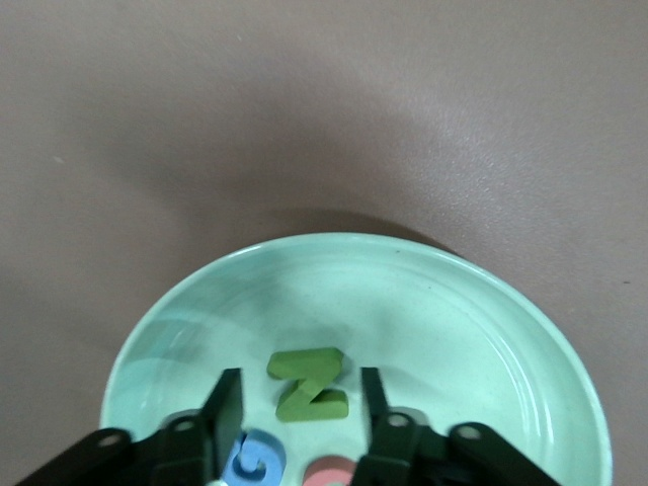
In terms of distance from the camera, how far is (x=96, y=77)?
150 mm

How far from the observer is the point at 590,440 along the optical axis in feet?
0.472

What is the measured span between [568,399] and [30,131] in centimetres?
23.6

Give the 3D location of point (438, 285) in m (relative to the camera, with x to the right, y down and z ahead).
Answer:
(0.042, 0.015, 0.146)

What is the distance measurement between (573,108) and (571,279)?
0.064 metres

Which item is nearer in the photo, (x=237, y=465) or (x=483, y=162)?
(x=483, y=162)

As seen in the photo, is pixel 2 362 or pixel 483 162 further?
pixel 2 362

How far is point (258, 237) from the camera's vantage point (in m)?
0.159

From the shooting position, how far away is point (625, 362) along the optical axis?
15.6cm

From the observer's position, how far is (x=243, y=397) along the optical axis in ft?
0.560

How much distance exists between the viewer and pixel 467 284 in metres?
0.141

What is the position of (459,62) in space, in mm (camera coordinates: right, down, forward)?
(47, -64, 137)

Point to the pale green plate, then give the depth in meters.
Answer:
(486,334), 0.151 meters

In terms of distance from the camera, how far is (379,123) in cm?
14.4

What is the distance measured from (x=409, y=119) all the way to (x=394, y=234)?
0.043 metres

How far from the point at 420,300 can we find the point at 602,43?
10.8 cm

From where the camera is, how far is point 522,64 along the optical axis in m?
0.136

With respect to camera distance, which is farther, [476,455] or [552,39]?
[552,39]
